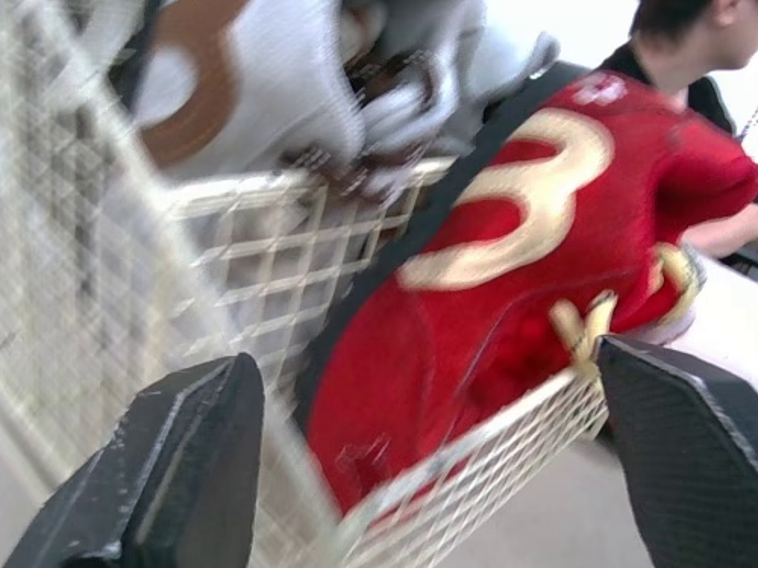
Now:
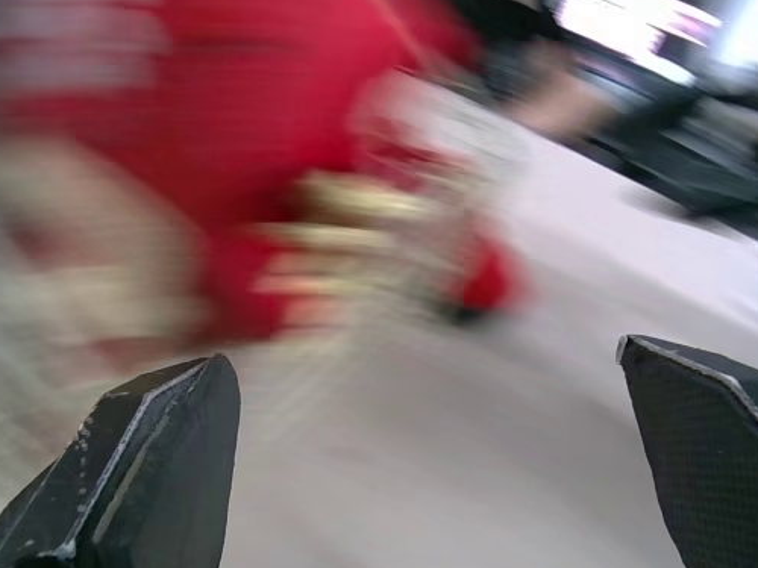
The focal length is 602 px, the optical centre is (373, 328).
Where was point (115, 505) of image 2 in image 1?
on the gripper
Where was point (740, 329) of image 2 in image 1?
out of view
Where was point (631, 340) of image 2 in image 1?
on the gripper
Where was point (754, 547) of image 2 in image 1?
on the gripper
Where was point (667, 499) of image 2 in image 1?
on the gripper
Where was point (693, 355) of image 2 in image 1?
on the gripper
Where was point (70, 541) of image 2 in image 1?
on the gripper
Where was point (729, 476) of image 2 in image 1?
on the gripper
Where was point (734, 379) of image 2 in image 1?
on the gripper
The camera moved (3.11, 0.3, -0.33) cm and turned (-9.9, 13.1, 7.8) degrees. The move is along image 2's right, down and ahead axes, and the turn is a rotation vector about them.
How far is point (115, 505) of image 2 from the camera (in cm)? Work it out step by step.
In image 1: it moves with the camera, so can't triangulate
Estimated depth ≈ 5.9 cm
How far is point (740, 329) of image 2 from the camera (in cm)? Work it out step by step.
In image 1: out of view, so can't triangulate
Estimated depth ≈ 43.6 cm
